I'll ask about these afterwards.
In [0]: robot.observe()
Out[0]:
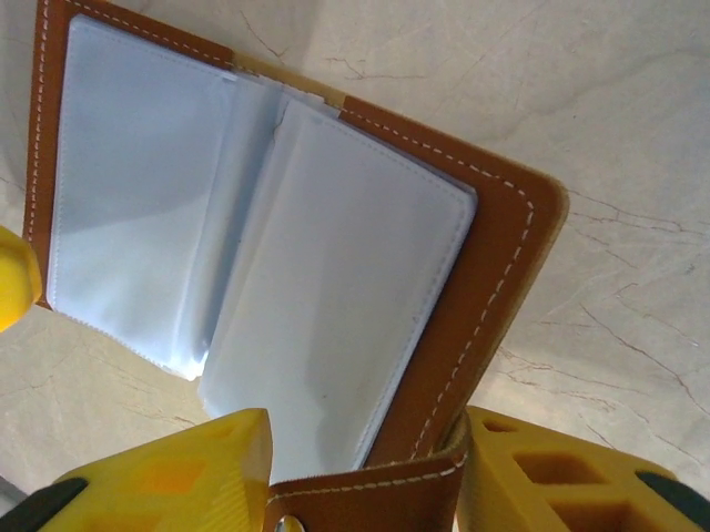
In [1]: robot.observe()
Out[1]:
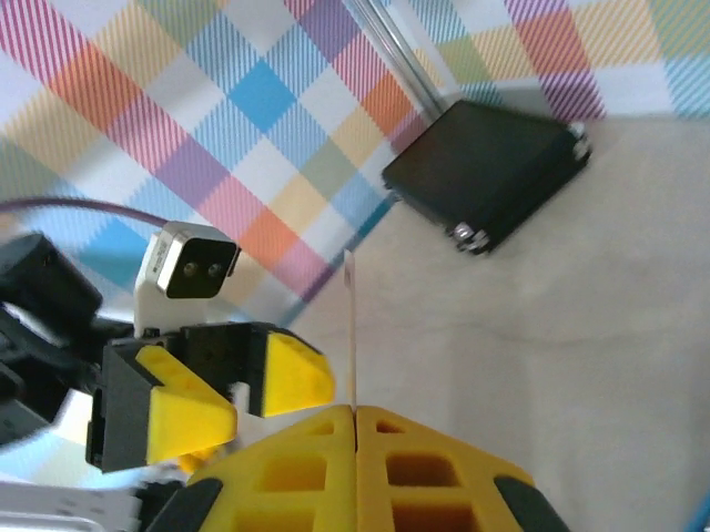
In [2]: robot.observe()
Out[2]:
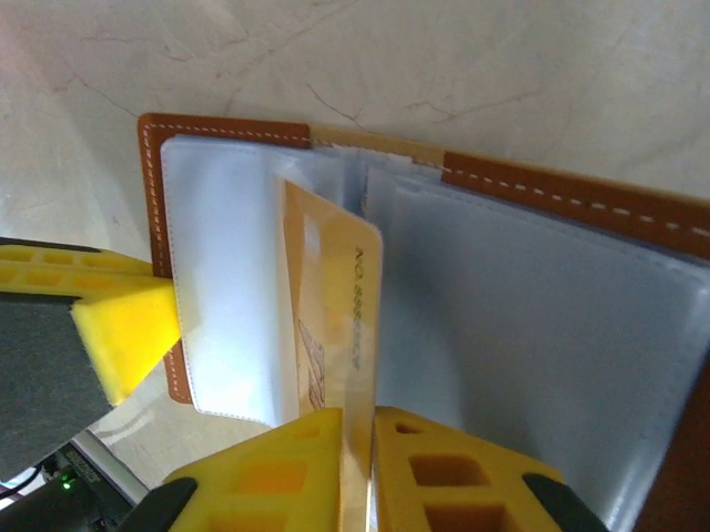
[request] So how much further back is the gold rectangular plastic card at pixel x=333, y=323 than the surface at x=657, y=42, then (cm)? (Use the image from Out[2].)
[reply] 2.1 cm.
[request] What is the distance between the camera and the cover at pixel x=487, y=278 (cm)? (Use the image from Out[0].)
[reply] 10.2 cm.
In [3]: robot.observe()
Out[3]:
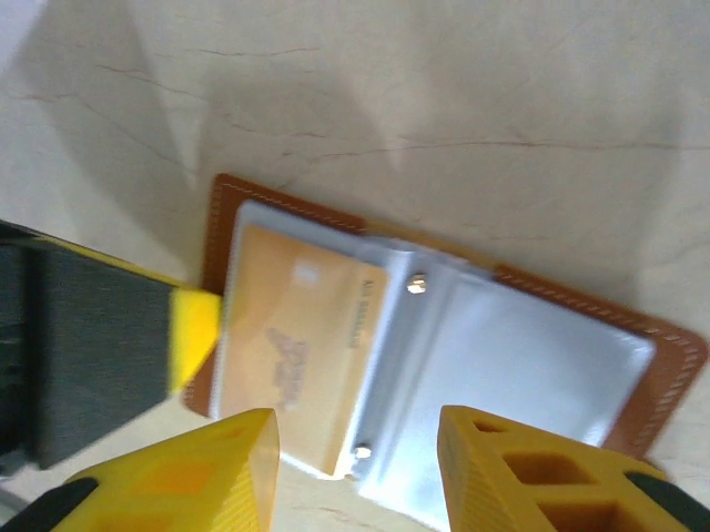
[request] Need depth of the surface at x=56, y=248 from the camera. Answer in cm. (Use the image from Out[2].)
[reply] 14.5 cm.
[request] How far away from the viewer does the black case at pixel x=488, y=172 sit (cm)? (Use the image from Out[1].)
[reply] 59.9 cm.
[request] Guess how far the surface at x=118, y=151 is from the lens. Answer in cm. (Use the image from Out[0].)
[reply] 12.8 cm.
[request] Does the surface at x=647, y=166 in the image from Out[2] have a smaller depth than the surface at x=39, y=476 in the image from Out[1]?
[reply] Yes.
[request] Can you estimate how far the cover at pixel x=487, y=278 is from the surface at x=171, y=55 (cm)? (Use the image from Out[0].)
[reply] 10.1 cm.
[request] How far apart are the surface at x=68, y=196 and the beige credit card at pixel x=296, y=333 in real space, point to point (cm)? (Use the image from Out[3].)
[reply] 11.8 cm.
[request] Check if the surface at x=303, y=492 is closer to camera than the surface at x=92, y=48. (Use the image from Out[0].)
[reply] Yes.
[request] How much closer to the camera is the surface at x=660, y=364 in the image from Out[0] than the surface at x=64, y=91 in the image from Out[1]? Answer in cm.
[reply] 50.3 cm.
